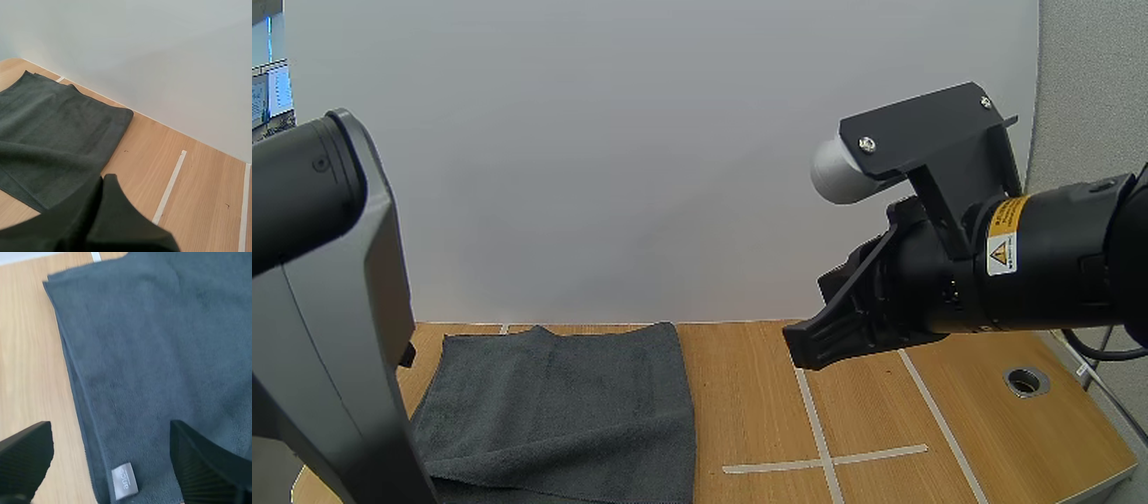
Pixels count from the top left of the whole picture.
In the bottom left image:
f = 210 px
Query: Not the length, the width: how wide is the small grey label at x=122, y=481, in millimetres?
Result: Something like 27 mm.
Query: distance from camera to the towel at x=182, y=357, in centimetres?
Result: Roughly 30 cm.
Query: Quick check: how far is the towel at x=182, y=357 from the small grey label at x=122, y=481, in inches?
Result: About 7 in apart.
